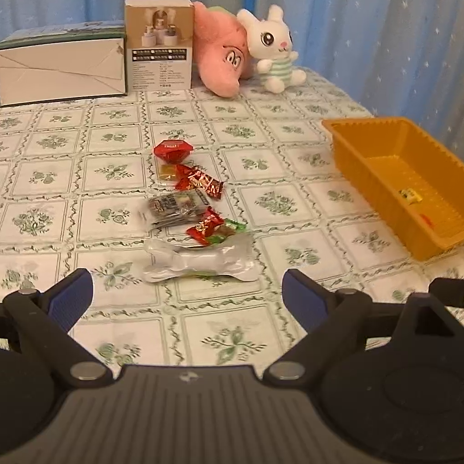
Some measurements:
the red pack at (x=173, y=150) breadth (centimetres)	3.9
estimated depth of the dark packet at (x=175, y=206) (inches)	15.3
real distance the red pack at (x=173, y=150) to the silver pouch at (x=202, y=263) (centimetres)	17.9
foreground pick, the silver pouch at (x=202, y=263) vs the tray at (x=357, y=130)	silver pouch
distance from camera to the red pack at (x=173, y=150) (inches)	17.7
